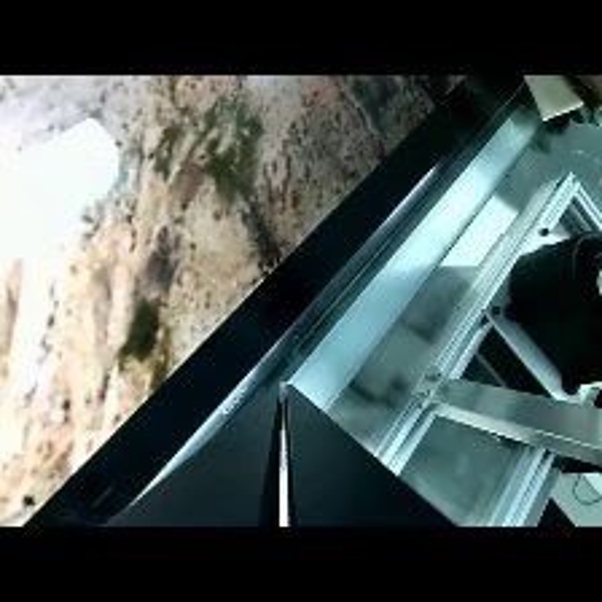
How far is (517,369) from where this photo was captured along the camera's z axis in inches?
23.86

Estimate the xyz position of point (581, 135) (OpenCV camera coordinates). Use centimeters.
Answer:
(36.4, -21.3, 78.0)

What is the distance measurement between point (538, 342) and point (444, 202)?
6.35 inches

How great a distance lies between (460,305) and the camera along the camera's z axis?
603mm

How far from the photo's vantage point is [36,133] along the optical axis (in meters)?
0.436

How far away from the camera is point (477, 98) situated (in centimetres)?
69.0

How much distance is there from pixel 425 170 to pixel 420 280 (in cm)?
12.1

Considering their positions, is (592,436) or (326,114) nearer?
(592,436)

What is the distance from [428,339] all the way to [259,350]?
165 mm

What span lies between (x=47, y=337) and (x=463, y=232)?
15.98 inches

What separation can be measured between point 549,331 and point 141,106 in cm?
41.1

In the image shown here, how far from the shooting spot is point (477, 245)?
637 mm

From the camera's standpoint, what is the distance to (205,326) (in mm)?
469

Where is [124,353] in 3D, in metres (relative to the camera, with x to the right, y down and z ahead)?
(-0.105, 0.028, 0.434)

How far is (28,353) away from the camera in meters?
0.403

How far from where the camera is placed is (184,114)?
1.626ft

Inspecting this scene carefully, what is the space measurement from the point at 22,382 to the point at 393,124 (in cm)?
40.8

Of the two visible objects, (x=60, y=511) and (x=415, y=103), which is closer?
(x=60, y=511)

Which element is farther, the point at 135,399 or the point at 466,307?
the point at 466,307

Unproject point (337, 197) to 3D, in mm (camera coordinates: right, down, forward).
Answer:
(49, -99, 561)

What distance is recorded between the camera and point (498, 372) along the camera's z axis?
1.975 ft
